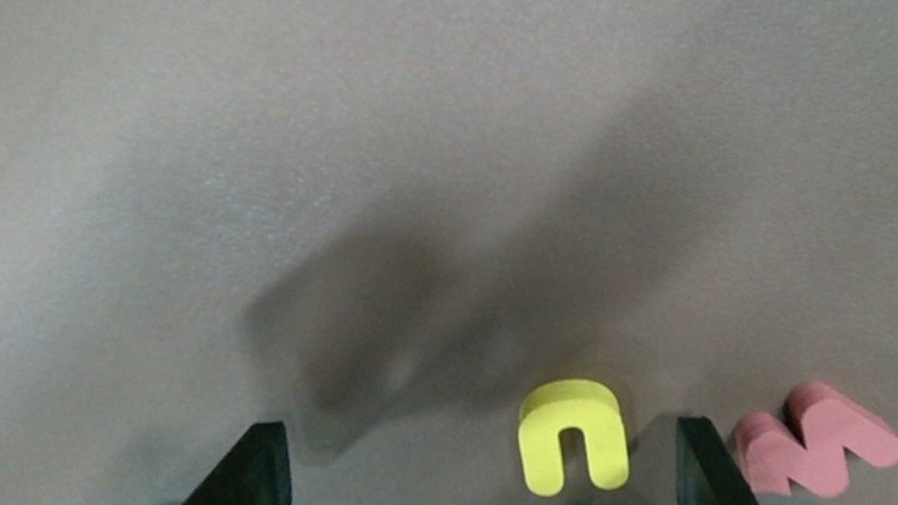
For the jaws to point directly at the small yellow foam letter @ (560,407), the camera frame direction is up.
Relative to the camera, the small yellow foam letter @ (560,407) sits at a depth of 144 millimetres.
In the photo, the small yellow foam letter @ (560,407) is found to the right of the gripper.
